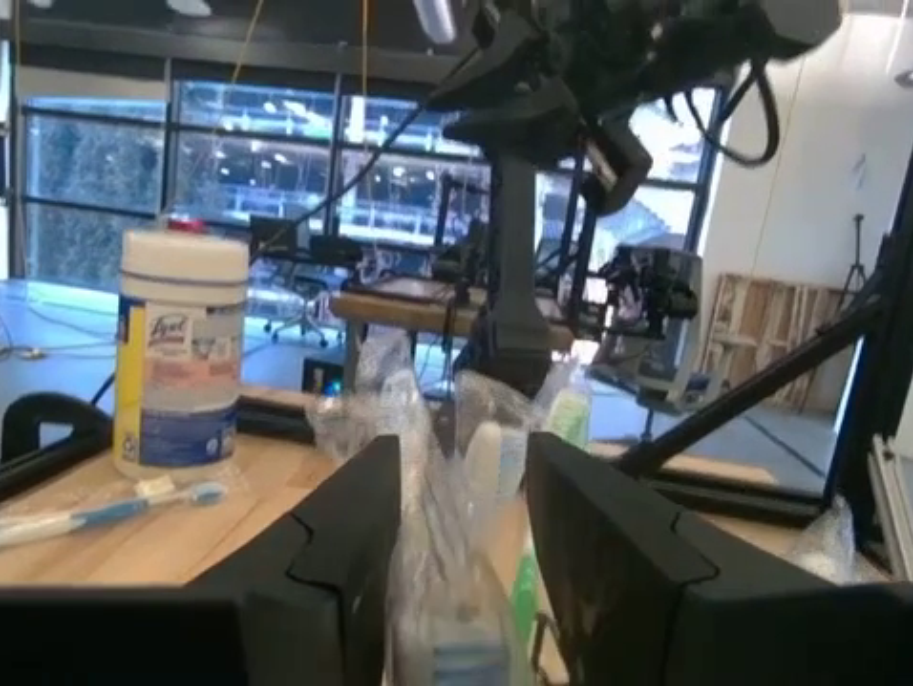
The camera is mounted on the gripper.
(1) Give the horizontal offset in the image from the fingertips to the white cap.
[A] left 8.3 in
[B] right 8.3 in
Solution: A
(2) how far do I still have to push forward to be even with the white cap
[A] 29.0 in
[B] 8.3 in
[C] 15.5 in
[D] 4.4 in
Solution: C
